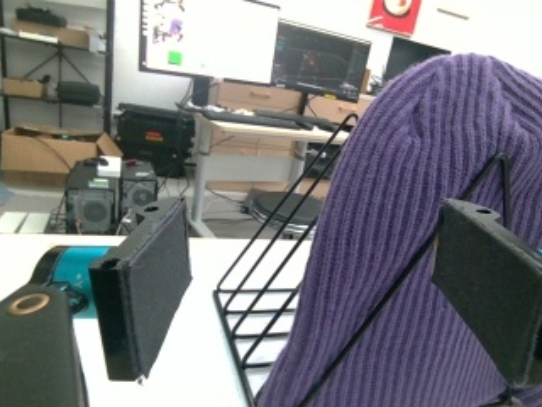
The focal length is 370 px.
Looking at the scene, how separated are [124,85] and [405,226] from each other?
306.6 centimetres

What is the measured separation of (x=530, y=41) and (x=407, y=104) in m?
4.36

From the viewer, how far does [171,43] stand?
1.54 m

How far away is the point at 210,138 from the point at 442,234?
5.782ft

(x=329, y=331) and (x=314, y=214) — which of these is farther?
(x=314, y=214)

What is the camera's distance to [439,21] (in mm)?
3425

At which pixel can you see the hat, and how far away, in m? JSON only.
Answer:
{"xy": [402, 185], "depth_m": 0.179}

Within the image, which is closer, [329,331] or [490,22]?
[329,331]

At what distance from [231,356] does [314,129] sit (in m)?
1.60

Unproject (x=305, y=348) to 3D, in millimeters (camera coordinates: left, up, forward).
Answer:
(-18, -74, 188)

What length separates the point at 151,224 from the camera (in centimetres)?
8.5

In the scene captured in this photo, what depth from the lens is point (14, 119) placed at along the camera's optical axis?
8.921 feet

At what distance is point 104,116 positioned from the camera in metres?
2.69

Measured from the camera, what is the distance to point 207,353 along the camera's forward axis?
0.871ft

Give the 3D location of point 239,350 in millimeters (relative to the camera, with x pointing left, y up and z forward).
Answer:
(23, -110, 275)

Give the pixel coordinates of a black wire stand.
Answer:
(273,280)

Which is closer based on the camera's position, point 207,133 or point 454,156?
point 454,156

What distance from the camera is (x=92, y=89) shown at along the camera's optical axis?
2.67m

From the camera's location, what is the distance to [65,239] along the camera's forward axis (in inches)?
16.51
